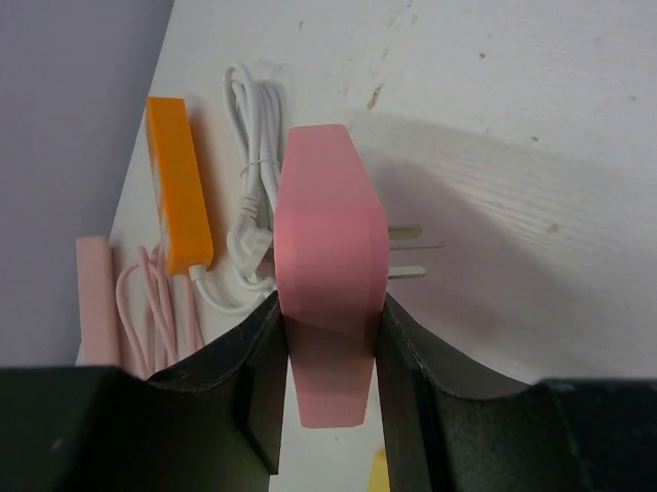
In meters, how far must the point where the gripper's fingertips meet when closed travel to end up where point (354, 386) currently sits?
0.034

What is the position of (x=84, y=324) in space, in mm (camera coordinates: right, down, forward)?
(-262, 75, 416)

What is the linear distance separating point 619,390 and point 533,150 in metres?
0.189

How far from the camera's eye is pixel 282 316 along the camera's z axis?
0.120 m

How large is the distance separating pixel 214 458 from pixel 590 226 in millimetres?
182

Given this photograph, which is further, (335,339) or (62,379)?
(335,339)

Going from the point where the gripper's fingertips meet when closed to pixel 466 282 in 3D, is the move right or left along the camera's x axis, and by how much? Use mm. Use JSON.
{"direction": "right", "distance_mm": 70}

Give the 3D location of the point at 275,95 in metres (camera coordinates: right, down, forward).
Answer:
(-0.047, -0.121, 0.311)

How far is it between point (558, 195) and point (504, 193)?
0.082 feet

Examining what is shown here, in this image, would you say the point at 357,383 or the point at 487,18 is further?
the point at 487,18

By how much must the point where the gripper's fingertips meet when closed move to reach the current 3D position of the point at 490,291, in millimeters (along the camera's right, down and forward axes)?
(79, 2, 54)

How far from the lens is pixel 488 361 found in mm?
202

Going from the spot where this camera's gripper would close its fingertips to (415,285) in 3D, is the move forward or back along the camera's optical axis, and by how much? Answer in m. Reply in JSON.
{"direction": "forward", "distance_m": 0.080}

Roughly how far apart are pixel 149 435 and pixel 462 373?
0.052 meters

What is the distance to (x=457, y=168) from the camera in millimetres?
219

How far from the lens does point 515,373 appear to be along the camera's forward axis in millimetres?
193

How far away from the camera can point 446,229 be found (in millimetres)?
221

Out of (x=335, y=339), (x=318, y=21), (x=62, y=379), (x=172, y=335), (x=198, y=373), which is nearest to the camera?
(x=62, y=379)

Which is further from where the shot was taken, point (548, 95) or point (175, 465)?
point (548, 95)

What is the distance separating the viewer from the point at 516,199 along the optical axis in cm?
19.9

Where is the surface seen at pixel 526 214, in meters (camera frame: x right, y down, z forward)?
(0.092, -0.018, 0.196)

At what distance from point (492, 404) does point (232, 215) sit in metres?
0.314

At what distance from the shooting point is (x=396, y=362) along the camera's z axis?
90 mm

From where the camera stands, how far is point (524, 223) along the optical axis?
196 millimetres

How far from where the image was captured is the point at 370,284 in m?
0.111

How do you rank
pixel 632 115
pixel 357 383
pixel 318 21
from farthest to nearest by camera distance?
pixel 318 21, pixel 632 115, pixel 357 383

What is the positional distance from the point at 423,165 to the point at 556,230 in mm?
80
